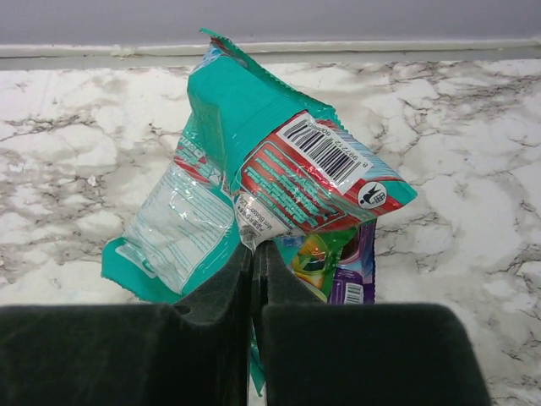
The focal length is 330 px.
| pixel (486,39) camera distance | 39.2cm. |
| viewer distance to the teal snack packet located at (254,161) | 13.2cm. |
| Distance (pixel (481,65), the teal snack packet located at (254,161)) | 37.1cm. |
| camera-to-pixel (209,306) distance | 7.7cm. |
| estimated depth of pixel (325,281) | 25.3cm. |
